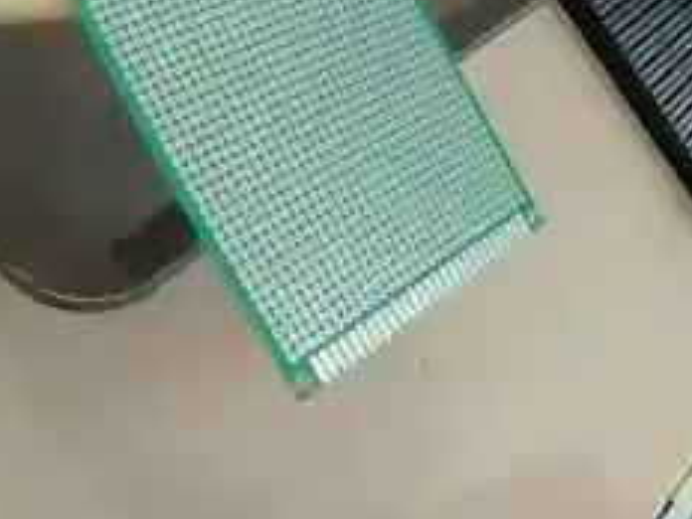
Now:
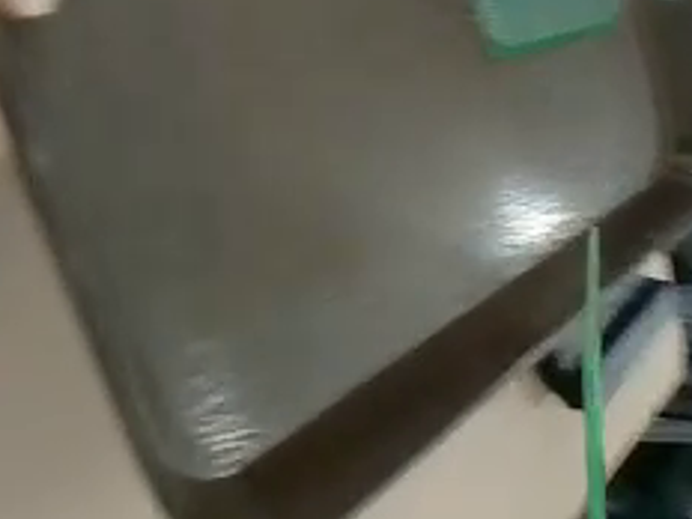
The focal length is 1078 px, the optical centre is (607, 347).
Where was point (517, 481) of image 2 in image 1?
out of view
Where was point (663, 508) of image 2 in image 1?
out of view
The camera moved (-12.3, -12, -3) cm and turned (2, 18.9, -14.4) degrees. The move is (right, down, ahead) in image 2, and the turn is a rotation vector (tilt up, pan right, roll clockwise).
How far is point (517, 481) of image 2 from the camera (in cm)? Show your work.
In image 1: out of view, so can't triangulate
Estimated depth ≈ 81.3 cm
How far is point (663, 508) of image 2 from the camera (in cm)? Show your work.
In image 1: out of view, so can't triangulate
Estimated depth ≈ 262.1 cm
